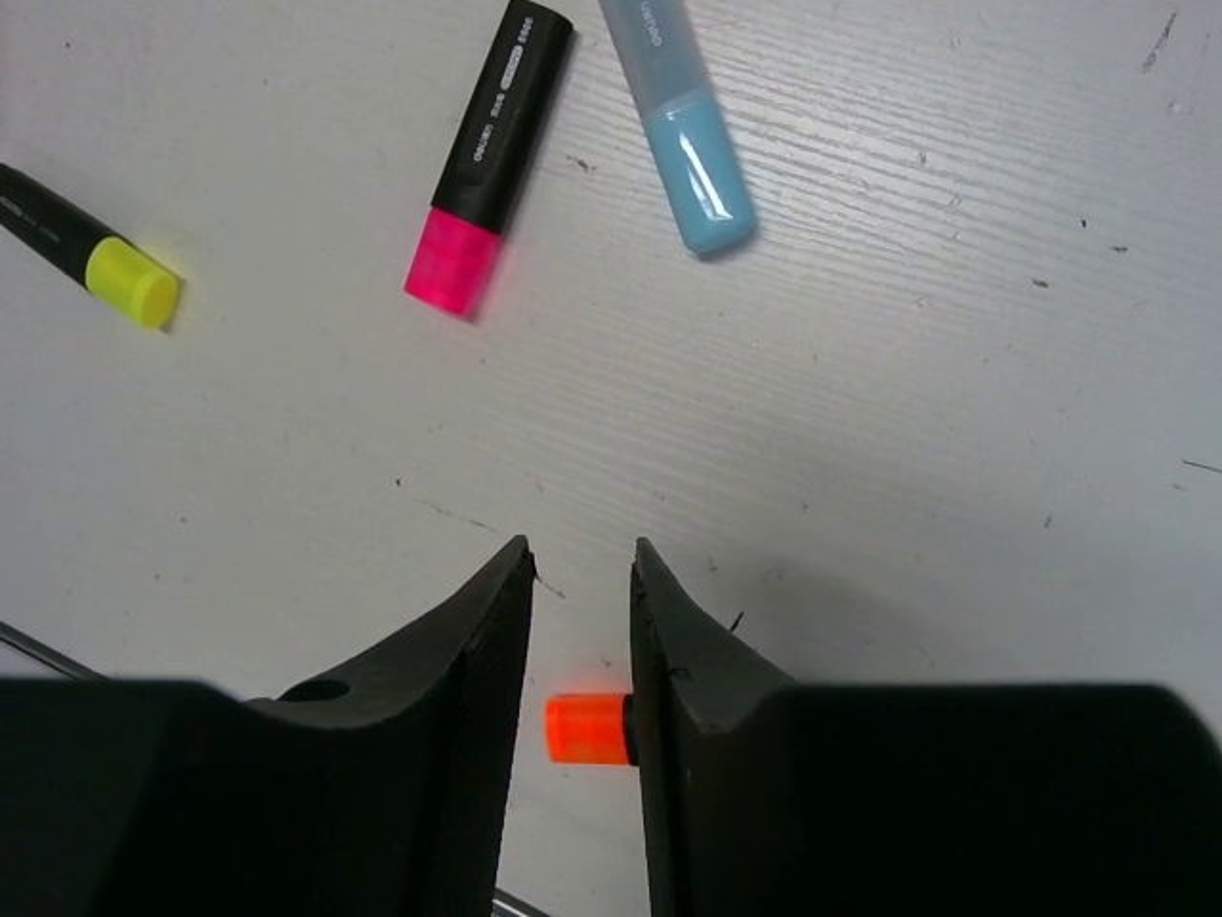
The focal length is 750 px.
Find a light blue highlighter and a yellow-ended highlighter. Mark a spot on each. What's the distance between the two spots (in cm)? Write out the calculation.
Light blue highlighter: at (659, 42), depth ≈ 22.8 cm
Yellow-ended highlighter: at (86, 249), depth ≈ 30.6 cm
Difference in the image plane ≈ 23.6 cm
Depth difference = 30.6 - 22.8 = 7.8 cm
Distance = √(difference in the image plane² + depth difference²) = √(23.6² + 7.8²) = 24.9 cm
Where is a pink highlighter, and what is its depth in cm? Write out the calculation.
Position in the image: (485, 172)
Edge pixels: (456, 145), (527, 171)
Size in pixels = √((527 - 456)² + (171 - 145)²) = 76 px
Physical size ≈ 2.6 cm
Distance = focal length · physical size / size in pixels = 750 · 2.6 / 76 = 25.7 cm
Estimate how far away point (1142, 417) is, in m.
0.220
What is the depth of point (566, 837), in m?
0.308
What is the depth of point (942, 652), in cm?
25.0
